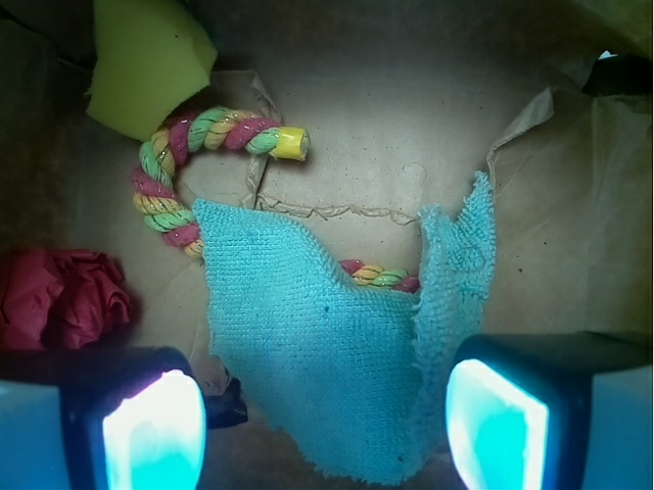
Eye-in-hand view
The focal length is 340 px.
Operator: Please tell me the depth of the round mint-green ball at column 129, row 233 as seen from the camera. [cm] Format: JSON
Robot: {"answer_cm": null}
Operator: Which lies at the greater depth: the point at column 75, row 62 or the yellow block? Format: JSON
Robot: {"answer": "point at column 75, row 62"}
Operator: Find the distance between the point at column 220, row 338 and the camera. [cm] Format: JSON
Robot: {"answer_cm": 12.7}
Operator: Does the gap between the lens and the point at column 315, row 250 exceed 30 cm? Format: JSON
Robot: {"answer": false}
